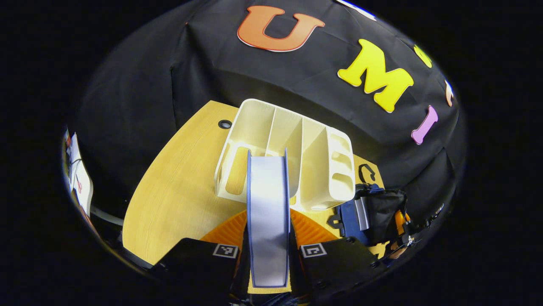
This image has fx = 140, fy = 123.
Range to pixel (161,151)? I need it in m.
approx. 0.312 m
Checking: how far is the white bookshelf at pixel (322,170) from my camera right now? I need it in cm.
approx. 32.1 cm
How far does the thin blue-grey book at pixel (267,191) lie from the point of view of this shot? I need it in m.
approx. 0.111 m
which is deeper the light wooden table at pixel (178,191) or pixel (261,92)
pixel (261,92)
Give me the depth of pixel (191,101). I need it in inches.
approx. 21.6 in
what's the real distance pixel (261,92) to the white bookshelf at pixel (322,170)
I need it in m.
approx. 0.394 m
